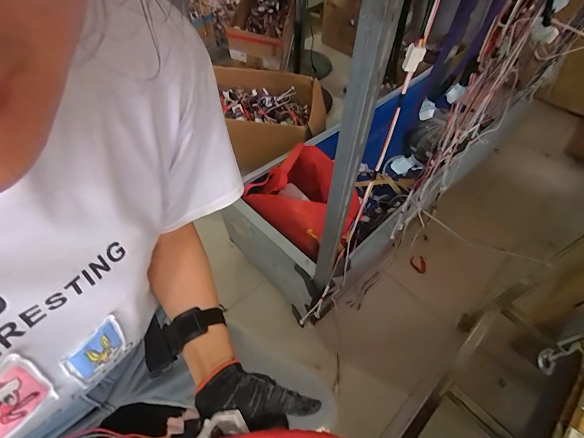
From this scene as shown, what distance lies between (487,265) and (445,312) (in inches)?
9.72

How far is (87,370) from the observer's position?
0.885 ft

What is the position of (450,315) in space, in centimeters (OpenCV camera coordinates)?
(57.4, 35.2, 113.3)

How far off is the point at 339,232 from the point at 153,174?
405 mm

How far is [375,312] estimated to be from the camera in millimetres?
1155

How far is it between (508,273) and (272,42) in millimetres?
1688

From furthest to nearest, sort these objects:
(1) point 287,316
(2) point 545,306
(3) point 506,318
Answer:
1. (1) point 287,316
2. (3) point 506,318
3. (2) point 545,306

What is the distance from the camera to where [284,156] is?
1.114m

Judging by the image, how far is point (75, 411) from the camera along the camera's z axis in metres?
0.372

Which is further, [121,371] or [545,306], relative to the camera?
[545,306]

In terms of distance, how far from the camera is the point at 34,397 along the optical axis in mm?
226

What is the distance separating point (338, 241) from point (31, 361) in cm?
50.4

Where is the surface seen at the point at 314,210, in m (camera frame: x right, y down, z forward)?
(0.069, -0.028, 0.968)

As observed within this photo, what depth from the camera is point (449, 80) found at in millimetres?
556

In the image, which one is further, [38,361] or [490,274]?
[490,274]

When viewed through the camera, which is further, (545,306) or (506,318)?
(506,318)

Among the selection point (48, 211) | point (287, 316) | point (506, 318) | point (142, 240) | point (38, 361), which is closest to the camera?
point (48, 211)

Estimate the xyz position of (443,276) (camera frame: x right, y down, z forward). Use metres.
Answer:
(0.593, 0.226, 1.221)

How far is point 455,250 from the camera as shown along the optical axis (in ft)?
4.127

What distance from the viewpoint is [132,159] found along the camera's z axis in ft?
0.778

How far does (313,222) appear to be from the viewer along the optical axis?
3.142 ft

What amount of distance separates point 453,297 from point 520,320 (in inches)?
10.37

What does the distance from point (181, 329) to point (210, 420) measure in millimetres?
109
